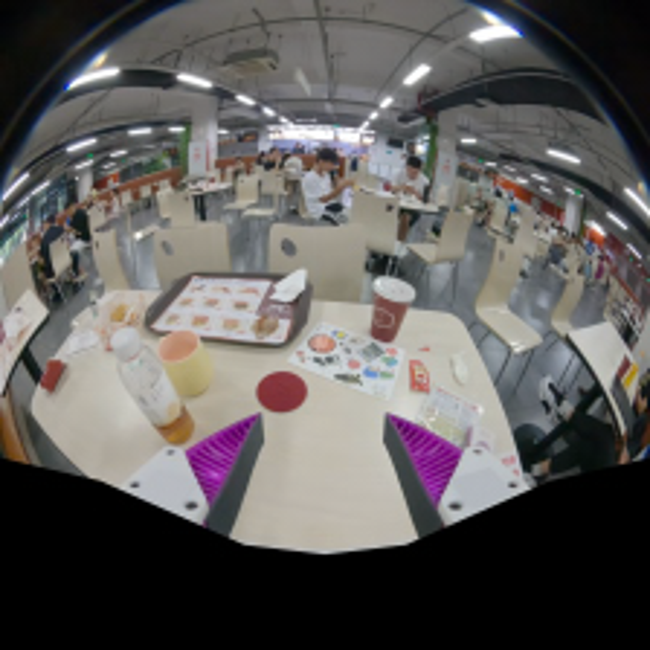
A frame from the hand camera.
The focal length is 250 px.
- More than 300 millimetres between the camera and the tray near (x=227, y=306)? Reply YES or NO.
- YES
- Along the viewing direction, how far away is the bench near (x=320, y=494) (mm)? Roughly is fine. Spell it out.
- Two hundred ninety-four millimetres
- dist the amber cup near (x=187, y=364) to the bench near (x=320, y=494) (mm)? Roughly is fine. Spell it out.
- Two hundred eighty-eight millimetres
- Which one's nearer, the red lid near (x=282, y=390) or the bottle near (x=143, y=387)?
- The bottle
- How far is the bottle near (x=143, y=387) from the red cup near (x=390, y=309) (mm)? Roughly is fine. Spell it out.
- Four hundred fifty millimetres
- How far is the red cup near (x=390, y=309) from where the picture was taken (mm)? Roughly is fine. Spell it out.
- Five hundred one millimetres
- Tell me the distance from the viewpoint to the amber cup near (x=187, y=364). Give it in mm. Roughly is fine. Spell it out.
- Three hundred sixty-eight millimetres
